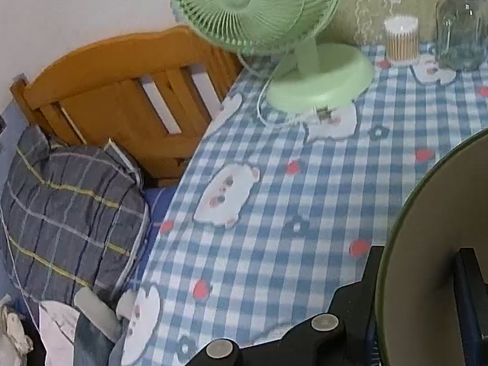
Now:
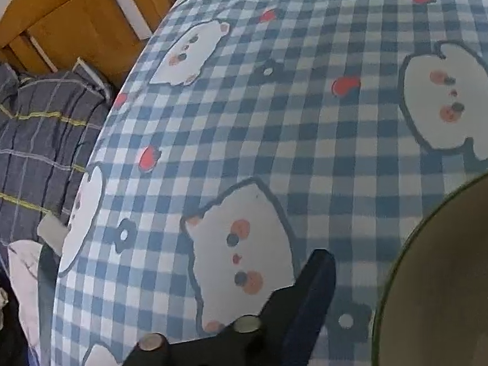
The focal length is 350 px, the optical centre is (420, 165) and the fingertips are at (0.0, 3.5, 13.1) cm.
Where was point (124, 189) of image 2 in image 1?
[181, 311]
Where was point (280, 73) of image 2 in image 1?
[306, 230]
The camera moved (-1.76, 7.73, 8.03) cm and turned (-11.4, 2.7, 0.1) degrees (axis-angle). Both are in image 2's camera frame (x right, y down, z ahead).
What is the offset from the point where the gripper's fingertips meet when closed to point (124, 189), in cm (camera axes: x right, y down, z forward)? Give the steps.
Same point in image 1: (181, 311)
Lens distortion: too large to triangulate
Estimated depth ~ 21.3 cm
Right of the camera ~ -24.7 cm
Down from the camera ~ 2.0 cm
From the fingertips = (right, down, depth) - fingertips = (-24.7, 2.0, 21.3) - (0.0, 3.5, 13.1) = (-24.7, -1.5, 8.2) cm
Between the fingers? no
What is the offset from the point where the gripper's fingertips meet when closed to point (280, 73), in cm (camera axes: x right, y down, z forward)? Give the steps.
Same point in image 1: (306, 230)
Lens distortion: too large to triangulate
Estimated depth ~ 27.2 cm
Right of the camera ~ -11.9 cm
Down from the camera ~ -7.8 cm
From the fingertips = (right, down, depth) - fingertips = (-11.9, -7.8, 27.2) - (0.0, 3.5, 13.1) = (-11.9, -11.3, 14.1) cm
Between the fingers? no
